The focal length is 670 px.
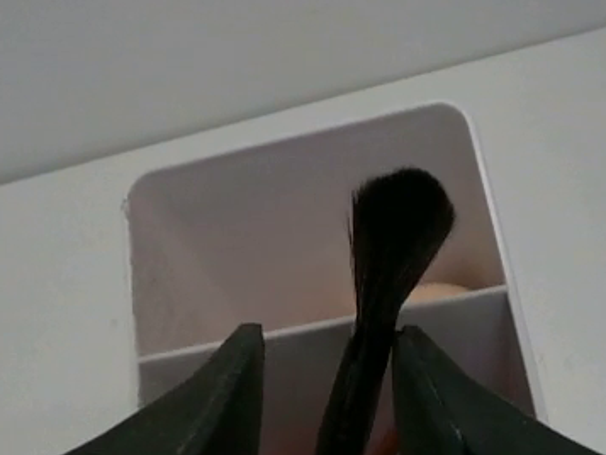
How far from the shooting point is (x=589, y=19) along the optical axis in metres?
0.393

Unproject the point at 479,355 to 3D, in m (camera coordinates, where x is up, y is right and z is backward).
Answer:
(-0.033, 0.045, -0.167)

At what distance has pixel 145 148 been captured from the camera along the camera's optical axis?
0.438 m

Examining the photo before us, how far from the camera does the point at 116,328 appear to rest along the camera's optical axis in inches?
13.23

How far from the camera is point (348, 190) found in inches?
7.51

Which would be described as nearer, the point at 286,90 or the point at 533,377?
the point at 533,377

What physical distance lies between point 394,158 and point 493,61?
0.820ft

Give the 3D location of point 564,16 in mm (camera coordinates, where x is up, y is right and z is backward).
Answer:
(126, 156, -391)

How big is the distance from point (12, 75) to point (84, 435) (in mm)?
228

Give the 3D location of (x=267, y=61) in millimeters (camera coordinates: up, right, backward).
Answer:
(100, -21, -408)

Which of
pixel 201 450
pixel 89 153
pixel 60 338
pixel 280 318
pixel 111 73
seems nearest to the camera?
pixel 201 450

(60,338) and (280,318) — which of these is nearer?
(280,318)

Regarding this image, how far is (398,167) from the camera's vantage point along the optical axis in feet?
0.604

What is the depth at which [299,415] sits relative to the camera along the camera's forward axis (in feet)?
0.571

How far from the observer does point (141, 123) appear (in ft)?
1.425

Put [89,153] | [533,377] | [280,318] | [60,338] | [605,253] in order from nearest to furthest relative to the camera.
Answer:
[533,377]
[280,318]
[605,253]
[60,338]
[89,153]

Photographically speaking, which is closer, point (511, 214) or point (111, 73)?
point (511, 214)

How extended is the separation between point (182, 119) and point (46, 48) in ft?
0.288

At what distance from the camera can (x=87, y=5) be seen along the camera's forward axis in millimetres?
382

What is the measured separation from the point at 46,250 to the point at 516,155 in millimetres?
269

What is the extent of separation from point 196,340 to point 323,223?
0.051 meters

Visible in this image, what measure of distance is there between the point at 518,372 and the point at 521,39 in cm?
30.1

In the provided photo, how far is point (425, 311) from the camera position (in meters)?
0.156
